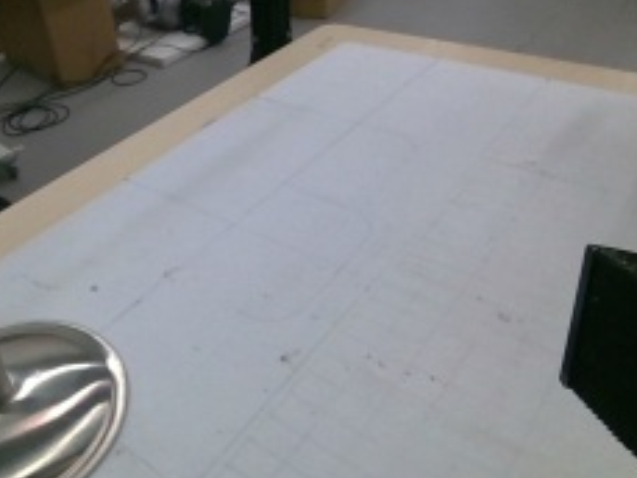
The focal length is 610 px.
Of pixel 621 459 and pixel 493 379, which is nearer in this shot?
pixel 621 459

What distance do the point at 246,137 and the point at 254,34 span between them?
1151 millimetres

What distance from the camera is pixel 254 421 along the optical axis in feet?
1.130

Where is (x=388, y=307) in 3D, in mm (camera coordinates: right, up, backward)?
(45, -46, -421)

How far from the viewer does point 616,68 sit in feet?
7.459

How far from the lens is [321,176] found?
1.805 feet

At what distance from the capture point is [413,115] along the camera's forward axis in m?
0.643

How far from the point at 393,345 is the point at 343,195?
169 mm

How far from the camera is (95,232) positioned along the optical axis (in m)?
0.479

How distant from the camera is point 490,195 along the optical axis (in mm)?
526

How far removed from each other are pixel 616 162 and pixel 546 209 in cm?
10.3

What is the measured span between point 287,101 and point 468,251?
0.294m

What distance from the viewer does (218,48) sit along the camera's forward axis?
2.506 m

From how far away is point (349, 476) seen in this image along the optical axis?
321 millimetres

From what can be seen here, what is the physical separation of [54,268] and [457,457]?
310 millimetres

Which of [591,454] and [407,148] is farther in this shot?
[407,148]

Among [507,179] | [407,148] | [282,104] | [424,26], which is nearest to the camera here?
[507,179]

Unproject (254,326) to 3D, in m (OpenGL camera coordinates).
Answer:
(-0.044, -0.058, -0.403)

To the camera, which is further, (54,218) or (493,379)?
(54,218)

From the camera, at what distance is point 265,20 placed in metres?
1.649

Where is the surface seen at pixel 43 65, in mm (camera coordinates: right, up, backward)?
(-1083, 690, -2233)

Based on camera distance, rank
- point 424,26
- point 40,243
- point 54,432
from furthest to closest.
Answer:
point 424,26
point 40,243
point 54,432

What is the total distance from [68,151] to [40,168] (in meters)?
0.113
